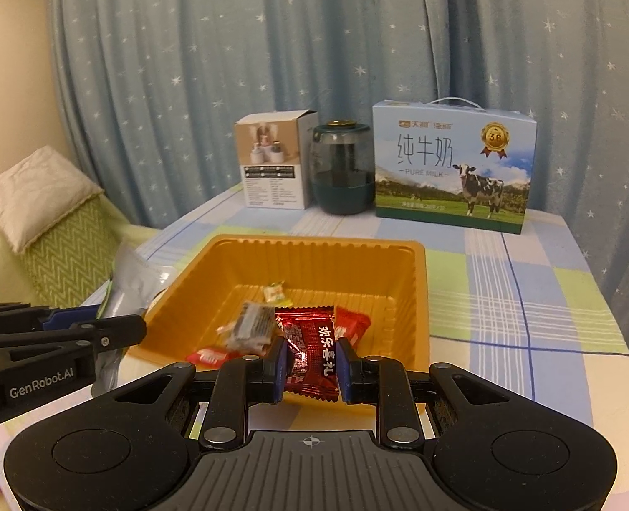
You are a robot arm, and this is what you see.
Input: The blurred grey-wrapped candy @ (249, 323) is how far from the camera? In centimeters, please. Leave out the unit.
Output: 30.9
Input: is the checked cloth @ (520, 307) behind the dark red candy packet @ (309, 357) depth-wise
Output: Yes
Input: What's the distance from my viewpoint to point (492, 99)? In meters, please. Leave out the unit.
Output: 0.498
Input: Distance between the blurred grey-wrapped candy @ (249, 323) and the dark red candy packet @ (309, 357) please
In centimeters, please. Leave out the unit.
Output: 18.3
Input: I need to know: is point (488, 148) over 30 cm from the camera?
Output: Yes
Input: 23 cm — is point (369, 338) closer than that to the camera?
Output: No
